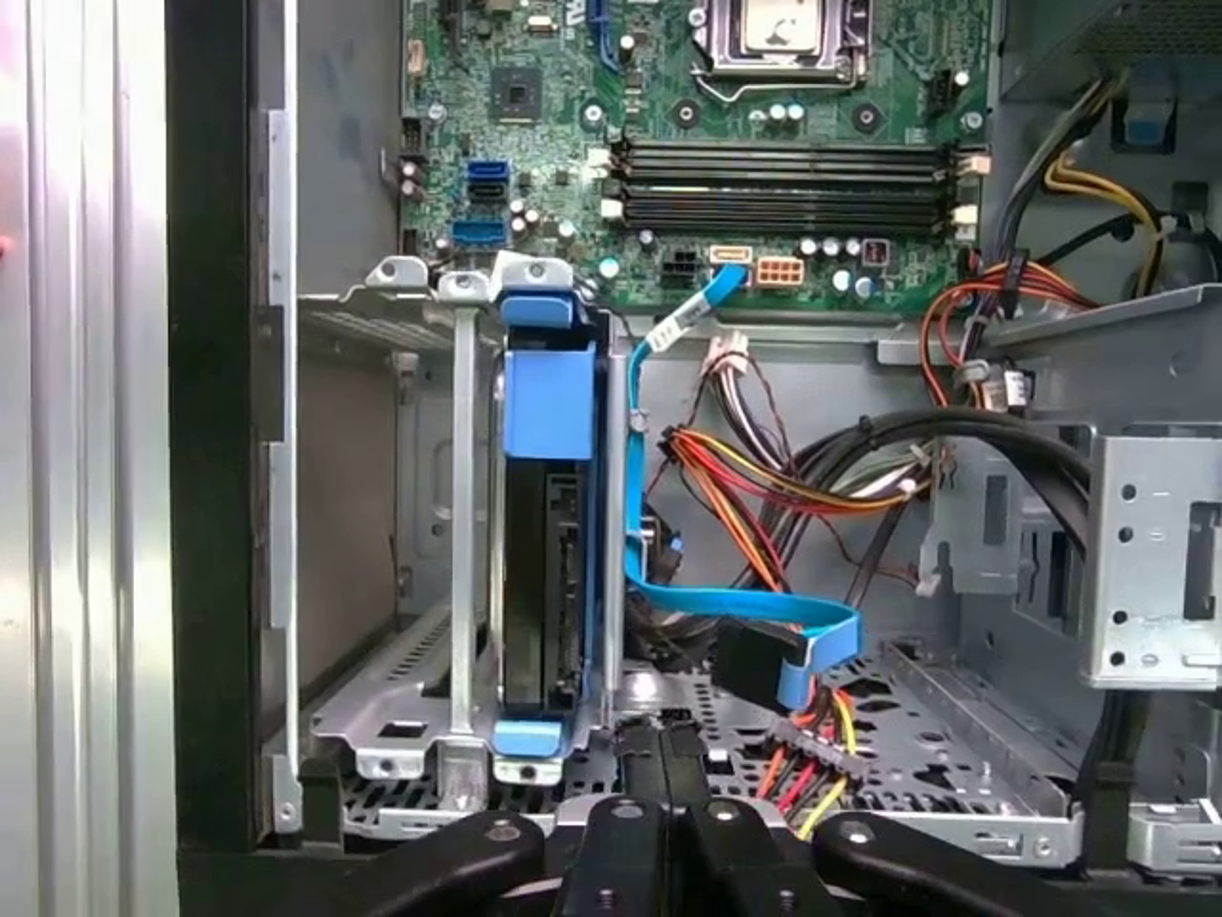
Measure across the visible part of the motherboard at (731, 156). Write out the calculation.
True size ≈ 23.6 cm
Edges: (400, 156), (984, 156)
Apparent size = 984 − 400 = 584 px
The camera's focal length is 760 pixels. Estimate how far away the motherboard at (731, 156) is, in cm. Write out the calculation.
Distance from the camera = focal length × true size ÷ apparent size = 760 × 23.6 ÷ 584 = 30.7 cm
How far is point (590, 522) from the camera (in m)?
0.192
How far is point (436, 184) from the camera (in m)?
0.320
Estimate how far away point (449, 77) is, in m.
0.317
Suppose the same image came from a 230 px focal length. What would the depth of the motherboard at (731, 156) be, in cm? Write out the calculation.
Distance from the camera = focal length × true size ÷ apparent size = 230 × 23.6 ÷ 584 = 9.3 cm
